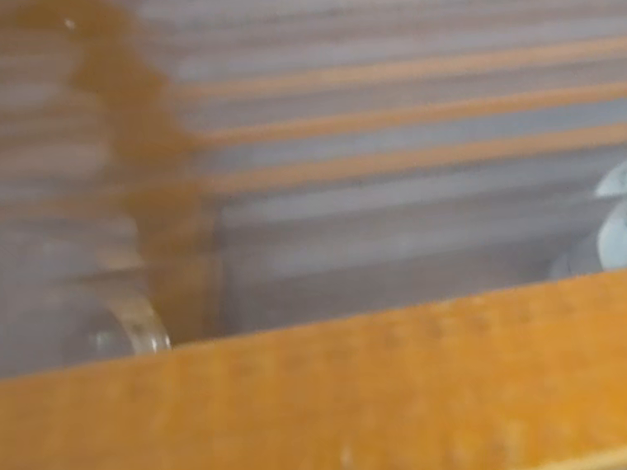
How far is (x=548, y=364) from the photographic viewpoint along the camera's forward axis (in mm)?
53

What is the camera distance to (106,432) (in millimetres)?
59

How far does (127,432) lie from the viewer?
0.191 feet

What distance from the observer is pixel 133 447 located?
58 mm

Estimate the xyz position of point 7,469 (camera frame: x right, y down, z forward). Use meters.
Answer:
(-0.027, 0.020, 0.059)

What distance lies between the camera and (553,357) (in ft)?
0.17

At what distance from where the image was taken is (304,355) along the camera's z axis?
58mm

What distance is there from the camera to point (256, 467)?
0.06m

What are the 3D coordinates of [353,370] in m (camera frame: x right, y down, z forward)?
(0.004, 0.013, 0.057)

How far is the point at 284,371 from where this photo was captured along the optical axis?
5.8 centimetres

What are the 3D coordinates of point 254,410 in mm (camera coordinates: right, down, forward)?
(-5, 16, 57)

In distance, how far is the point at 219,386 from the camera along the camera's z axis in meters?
0.06
